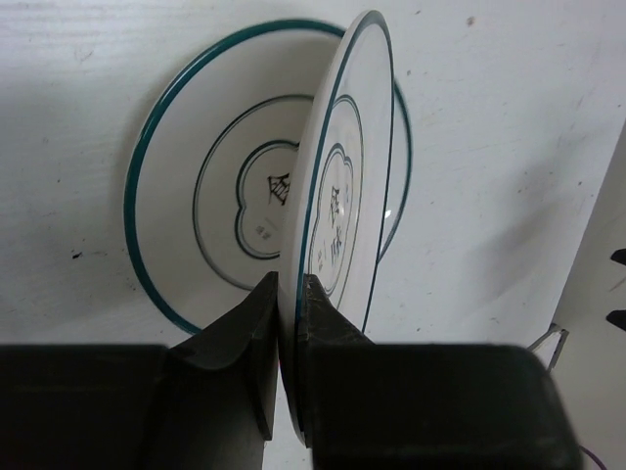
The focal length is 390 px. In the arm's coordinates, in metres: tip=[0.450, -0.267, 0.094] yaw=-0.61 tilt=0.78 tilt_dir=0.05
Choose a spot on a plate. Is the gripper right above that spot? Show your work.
Plate: pixel (213, 159)
Spot straight below the gripper: (208, 221)
Error right in the image ~ 0.005 m
Error up in the image ~ 0.033 m
Image right, in the arm's axes = (cos(yaw), sin(yaw)) = (cos(-0.61), sin(-0.61)) = (0.820, -0.573)
Image up, in the arm's axes = (-sin(yaw), cos(yaw)) = (0.573, 0.820)
Move = error right * image right + error up * image up = 0.005 * (0.820, -0.573) + 0.033 * (0.573, 0.820) = (0.023, 0.024) m
Goal = tip + move = (0.450, -0.267) + (0.023, 0.024) = (0.473, -0.243) m
Distance to move = sqrt(0.023**2 + 0.024**2) = 0.033 m
Lined up (within 0.02 m)? 0.033 >= 0.02, so no
